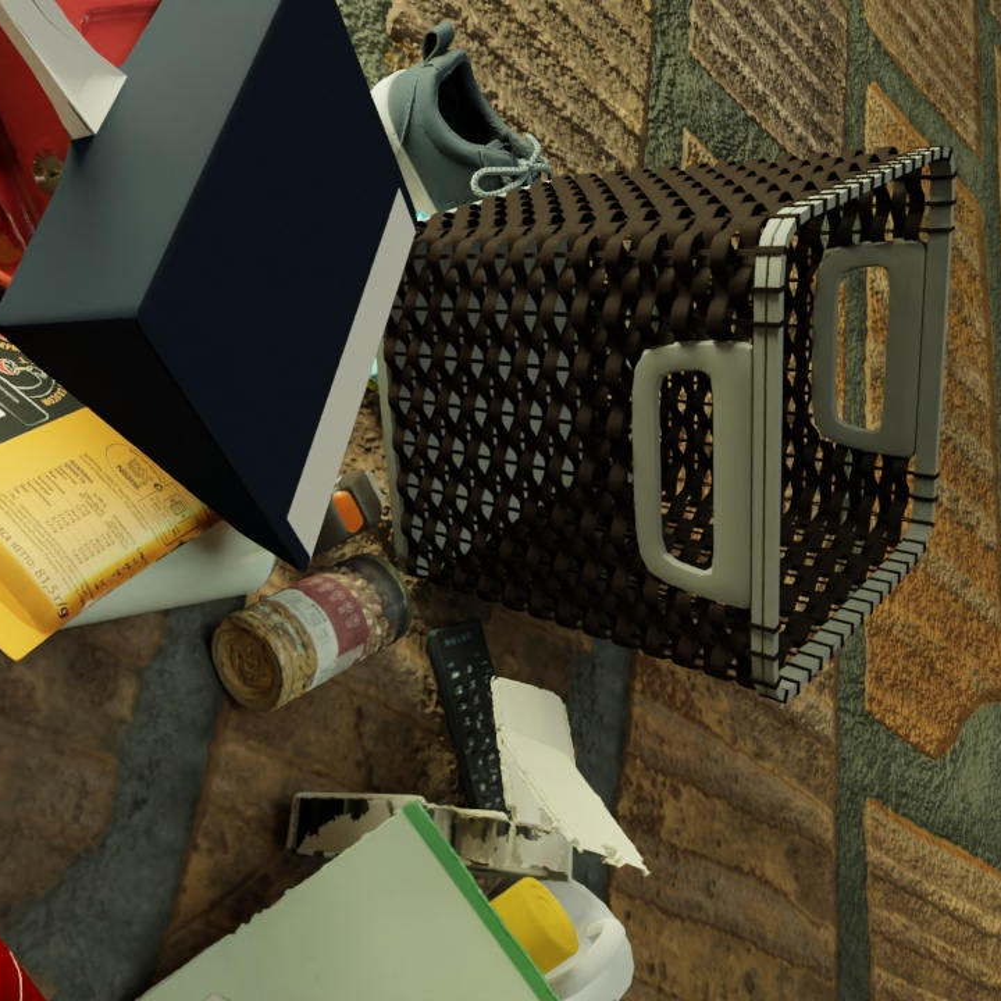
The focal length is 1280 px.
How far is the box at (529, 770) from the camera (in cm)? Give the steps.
Edge pixels: (286, 836), (648, 870)
Actual span ~ 19.1 cm
Apparent span = sqrt((648 - 286)**2 + (870 - 836)**2) = 364 px
Distance from the camera = focal length * actual span / apparent span = 1280 * 19.1 / 364 = 67.2 cm
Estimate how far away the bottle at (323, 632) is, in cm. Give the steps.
Edge pixels: (218, 679), (404, 585)
Actual span ~ 11.4 cm
Apparent span = sqrt((404 - 218)**2 + (679 - 585)**2) = 208 px
Distance from the camera = focal length * actual span / apparent span = 1280 * 11.4 / 208 = 70.2 cm
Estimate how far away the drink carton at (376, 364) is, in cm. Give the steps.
Edge pixels: (423, 212), (372, 386)
Actual span ~ 11.7 cm
Apparent span = sqrt((423 - 372)**2 + (386 - 212)**2) = 181 px
Distance from the camera = focal length * actual span / apparent span = 1280 * 11.7 / 181 = 82.7 cm
